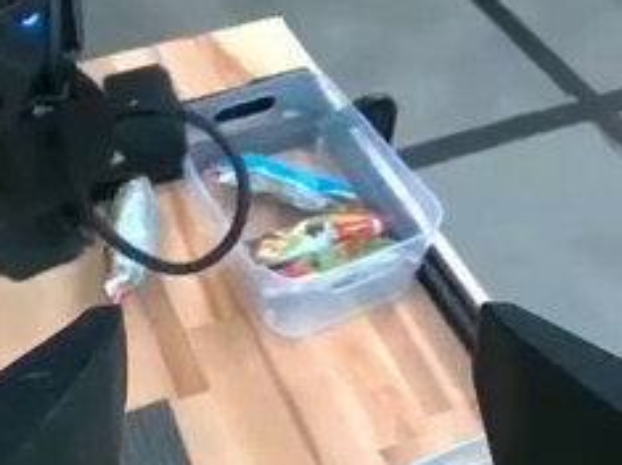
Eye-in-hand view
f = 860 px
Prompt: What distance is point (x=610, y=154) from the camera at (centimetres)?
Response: Approximately 207.5 cm.

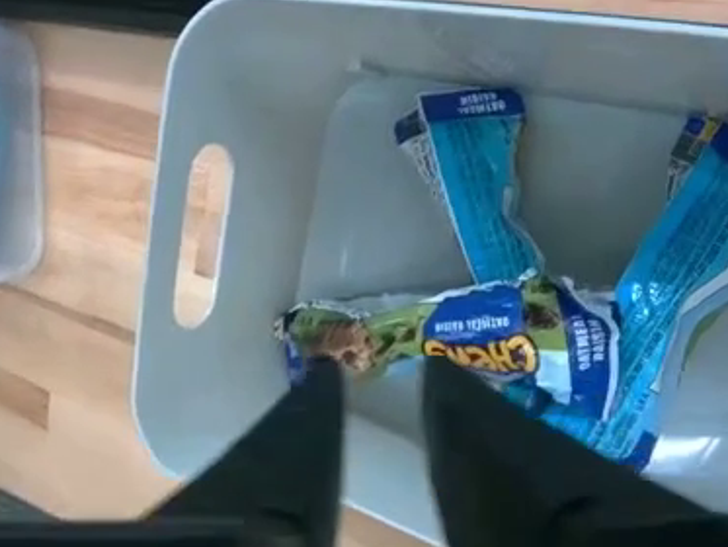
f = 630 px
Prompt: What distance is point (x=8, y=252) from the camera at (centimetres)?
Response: Approximately 31.4 cm.

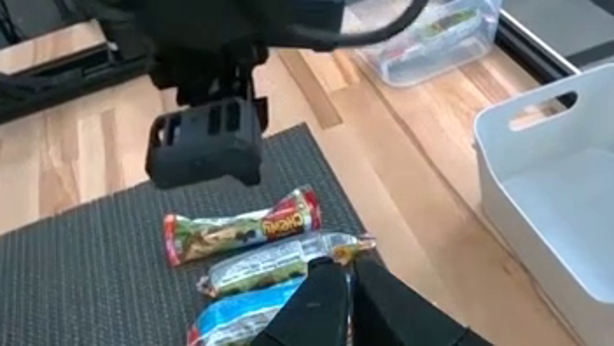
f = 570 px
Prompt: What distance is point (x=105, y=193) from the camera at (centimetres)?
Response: Approximately 54.7 cm.

